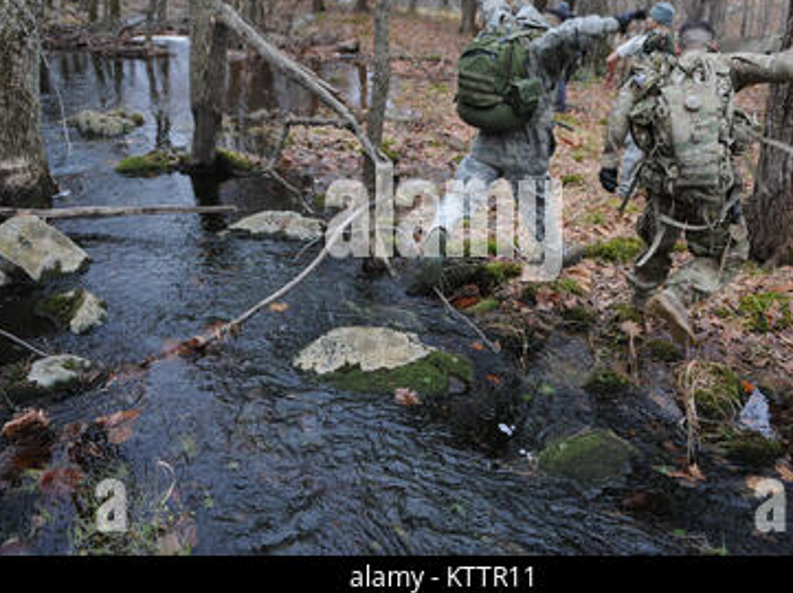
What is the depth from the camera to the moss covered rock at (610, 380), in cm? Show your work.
Opposite edges: (585, 384), (630, 384)
Real size across the view: about 37.1 cm
Size in pixels = 630 - 585 = 45 px
Focal length: about 620 px
Depth = focal length * real size / size in pixels = 620 * 37.1 / 45 = 511.2 cm
